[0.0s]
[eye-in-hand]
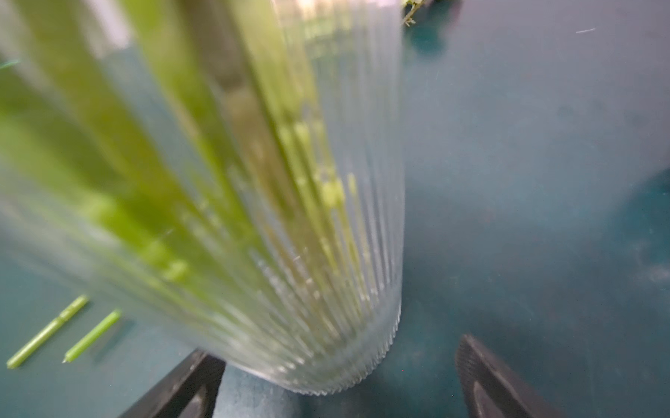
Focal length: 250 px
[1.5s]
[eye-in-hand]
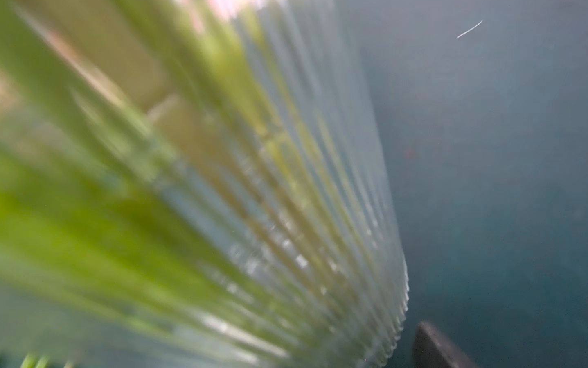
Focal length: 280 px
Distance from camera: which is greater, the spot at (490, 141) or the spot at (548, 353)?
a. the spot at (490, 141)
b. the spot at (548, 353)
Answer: a.
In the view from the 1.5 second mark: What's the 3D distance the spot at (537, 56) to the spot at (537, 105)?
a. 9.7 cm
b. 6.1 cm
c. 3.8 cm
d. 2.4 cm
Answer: c.
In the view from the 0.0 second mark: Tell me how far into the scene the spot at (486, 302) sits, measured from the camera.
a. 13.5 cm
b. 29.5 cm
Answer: a.
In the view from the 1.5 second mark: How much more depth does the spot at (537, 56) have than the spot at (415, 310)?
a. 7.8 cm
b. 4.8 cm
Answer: b.
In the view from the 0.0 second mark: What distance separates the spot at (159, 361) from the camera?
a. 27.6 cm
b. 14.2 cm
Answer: b.
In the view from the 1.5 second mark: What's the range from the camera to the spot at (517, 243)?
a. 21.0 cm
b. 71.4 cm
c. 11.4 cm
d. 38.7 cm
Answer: c.
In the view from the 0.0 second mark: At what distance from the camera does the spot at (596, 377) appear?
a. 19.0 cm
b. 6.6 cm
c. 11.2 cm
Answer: c.
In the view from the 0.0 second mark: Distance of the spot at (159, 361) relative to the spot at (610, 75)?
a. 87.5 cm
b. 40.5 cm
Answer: b.
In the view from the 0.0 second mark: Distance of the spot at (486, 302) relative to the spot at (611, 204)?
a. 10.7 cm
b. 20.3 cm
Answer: a.
